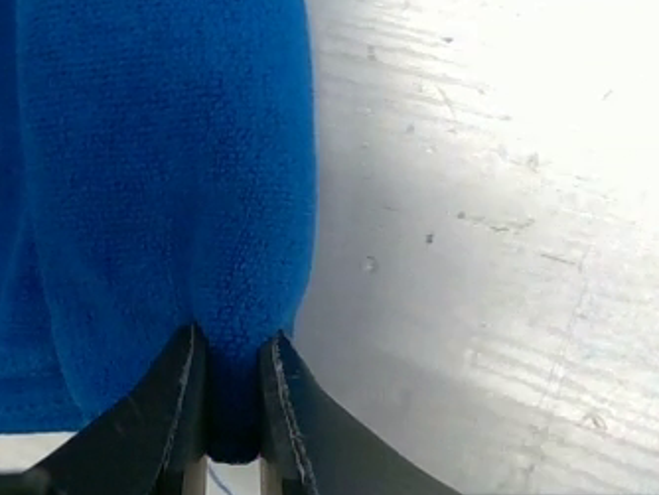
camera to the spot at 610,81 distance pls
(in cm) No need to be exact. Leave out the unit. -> 17
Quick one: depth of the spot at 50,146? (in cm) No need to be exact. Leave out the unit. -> 15
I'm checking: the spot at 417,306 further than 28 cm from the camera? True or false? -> False
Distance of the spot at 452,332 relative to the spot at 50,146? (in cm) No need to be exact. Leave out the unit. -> 9
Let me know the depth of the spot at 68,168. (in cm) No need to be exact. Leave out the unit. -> 15
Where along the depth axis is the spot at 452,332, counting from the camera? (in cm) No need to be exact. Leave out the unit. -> 18
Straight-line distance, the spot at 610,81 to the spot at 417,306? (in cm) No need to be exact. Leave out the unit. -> 6
